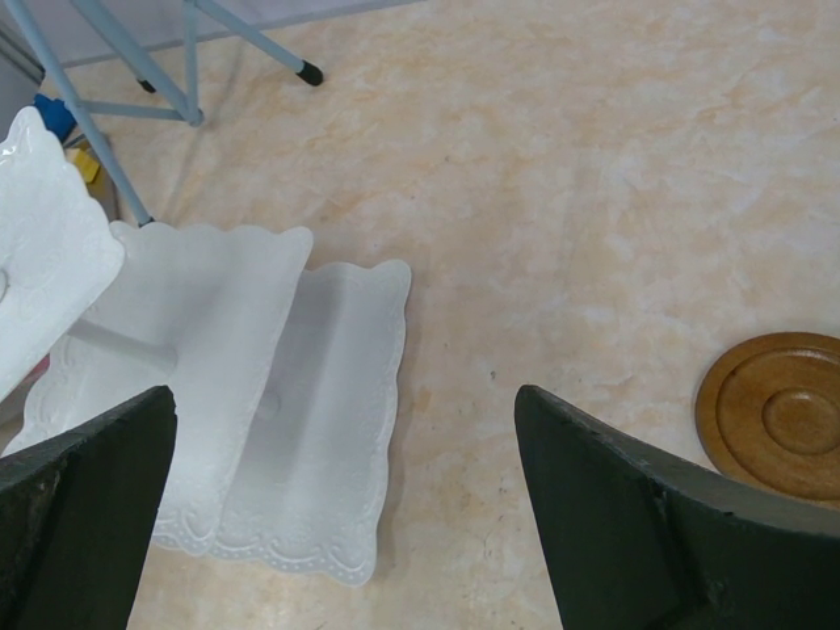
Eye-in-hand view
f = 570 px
How much approach distance remains between the fingertips and the brown coaster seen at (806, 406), in millimeters? 95 millimetres ahead.
How far do the fingertips need to slide left or right to match up with the brown coaster, in millimeters? I'd say 271 millimetres right.
